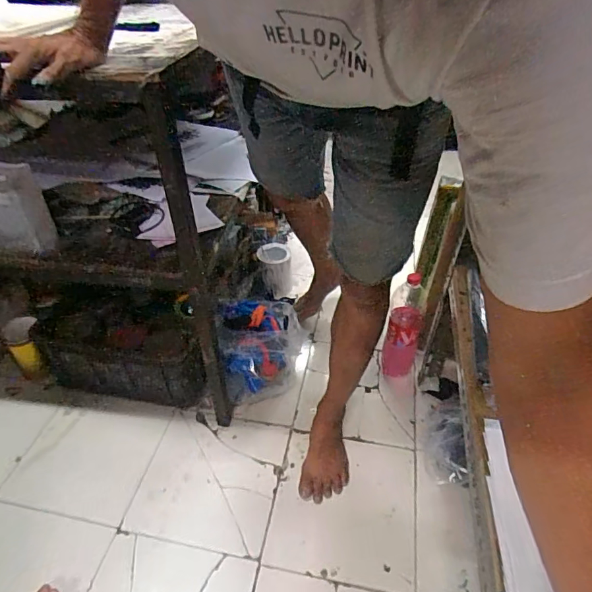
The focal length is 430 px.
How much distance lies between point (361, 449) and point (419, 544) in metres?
0.225

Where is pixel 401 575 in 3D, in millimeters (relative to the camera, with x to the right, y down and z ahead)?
(198, 525, 815)

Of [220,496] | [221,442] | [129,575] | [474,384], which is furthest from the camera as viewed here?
[221,442]

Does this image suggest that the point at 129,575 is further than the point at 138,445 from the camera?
No

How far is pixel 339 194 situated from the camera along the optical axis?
0.680 m

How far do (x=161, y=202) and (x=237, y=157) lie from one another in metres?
0.355

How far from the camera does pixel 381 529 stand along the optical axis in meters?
0.884

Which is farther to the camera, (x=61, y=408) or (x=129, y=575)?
(x=61, y=408)

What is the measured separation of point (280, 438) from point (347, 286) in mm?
457

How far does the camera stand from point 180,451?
1.012 meters

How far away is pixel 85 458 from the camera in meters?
1.014

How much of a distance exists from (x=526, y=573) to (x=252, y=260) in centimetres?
104.1

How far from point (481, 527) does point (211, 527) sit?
0.553 metres

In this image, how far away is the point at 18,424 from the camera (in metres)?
1.083

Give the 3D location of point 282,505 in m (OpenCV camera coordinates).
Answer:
(-0.028, 0.441, 0.913)

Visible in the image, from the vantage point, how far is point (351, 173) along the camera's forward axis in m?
0.630

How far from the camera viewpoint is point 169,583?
809 millimetres

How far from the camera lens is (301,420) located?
1062mm

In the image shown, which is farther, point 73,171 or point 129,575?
point 73,171

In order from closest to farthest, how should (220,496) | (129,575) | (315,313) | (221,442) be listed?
(129,575)
(220,496)
(221,442)
(315,313)

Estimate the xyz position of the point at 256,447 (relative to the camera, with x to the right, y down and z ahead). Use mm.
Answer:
(-91, 354, 1013)

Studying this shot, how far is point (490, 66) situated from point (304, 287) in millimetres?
1286

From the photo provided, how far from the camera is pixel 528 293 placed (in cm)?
24.3
